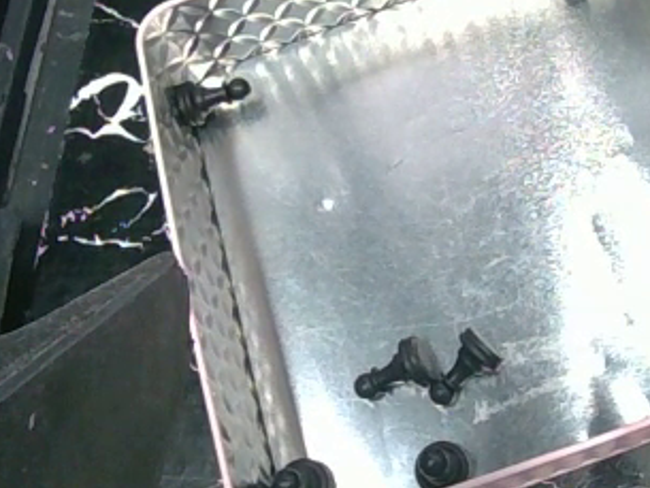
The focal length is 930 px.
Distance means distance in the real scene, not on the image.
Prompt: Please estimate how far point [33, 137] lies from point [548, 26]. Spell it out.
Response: Twenty centimetres.

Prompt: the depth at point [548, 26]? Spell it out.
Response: Thirty-one centimetres.

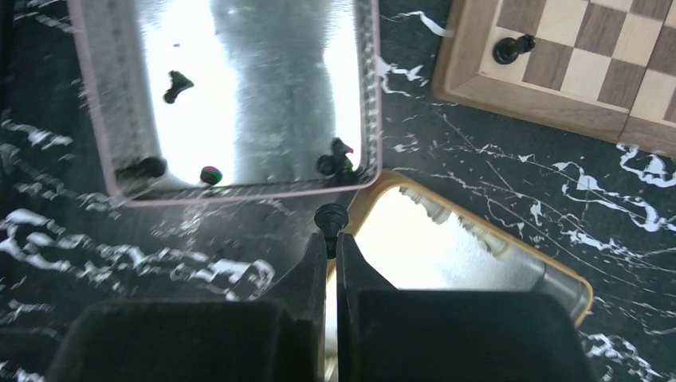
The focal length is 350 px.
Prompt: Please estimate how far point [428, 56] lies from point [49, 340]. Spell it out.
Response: Thirty-eight centimetres.

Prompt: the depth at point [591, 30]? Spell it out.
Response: Twenty-four centimetres.

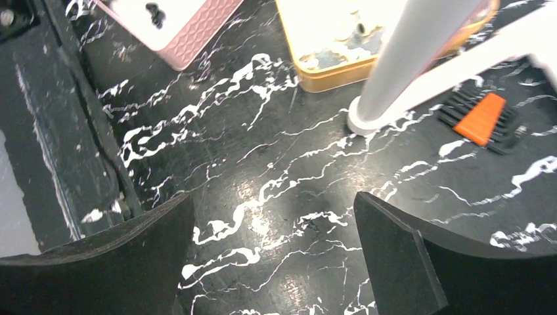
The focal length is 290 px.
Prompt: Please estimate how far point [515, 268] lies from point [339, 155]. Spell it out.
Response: Twenty-six centimetres.

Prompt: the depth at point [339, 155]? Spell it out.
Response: Thirty-one centimetres.

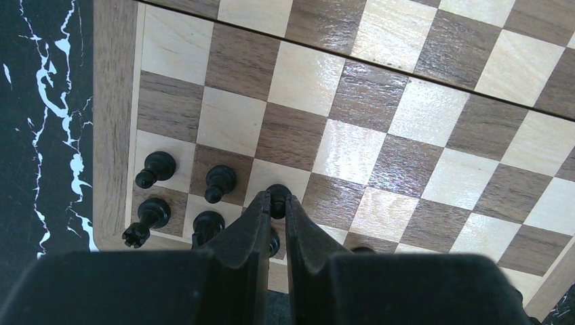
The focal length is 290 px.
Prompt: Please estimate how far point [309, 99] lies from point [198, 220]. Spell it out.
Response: Nine centimetres.

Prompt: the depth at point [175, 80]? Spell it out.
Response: Fourteen centimetres.

